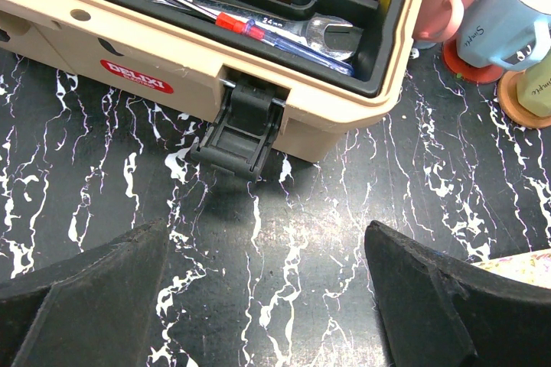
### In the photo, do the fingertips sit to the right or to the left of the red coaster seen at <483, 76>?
left

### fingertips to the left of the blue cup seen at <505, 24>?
yes

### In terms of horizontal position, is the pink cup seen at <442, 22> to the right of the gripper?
yes

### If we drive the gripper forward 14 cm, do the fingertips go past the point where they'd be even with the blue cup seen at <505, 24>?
no

